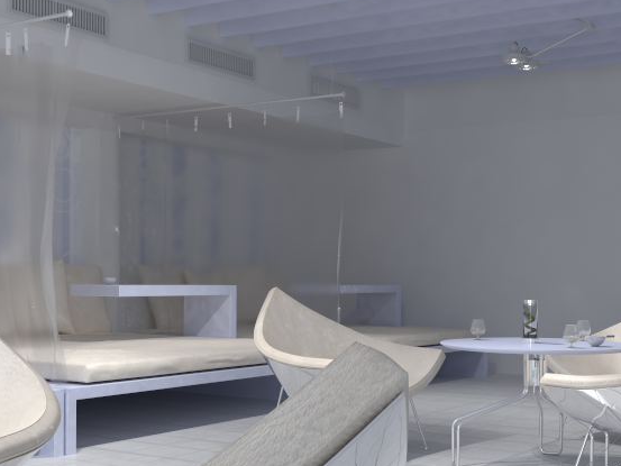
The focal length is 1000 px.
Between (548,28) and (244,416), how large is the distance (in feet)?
10.8

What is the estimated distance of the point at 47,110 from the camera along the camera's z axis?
4662 mm

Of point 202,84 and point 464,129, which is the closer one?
point 202,84

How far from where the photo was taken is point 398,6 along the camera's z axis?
6.18 metres

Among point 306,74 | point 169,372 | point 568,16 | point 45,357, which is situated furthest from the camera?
point 306,74

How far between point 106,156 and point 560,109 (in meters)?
3.67

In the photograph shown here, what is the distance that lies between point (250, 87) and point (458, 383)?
8.91 feet

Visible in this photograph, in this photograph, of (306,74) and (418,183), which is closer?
(306,74)

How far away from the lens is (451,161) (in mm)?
8764

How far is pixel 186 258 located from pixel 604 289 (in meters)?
3.36

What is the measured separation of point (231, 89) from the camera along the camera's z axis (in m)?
7.08

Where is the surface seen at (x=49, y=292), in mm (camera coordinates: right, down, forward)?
(-1171, 271, 4563)

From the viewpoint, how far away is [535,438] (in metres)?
4.94

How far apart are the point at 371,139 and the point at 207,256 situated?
91.0 inches

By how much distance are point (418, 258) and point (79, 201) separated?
10.0ft

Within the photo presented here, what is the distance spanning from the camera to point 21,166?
4691mm

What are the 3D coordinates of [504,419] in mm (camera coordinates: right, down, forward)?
(1115, 1070, 5619)

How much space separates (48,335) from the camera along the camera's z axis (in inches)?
181

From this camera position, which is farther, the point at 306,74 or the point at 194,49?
the point at 306,74

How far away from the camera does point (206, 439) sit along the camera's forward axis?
492cm

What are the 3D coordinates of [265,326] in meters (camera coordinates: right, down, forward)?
(-0.20, 0.42, 4.53)

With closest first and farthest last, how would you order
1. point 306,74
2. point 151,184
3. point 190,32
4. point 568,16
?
point 568,16
point 190,32
point 151,184
point 306,74

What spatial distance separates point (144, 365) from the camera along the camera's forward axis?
16.1 ft
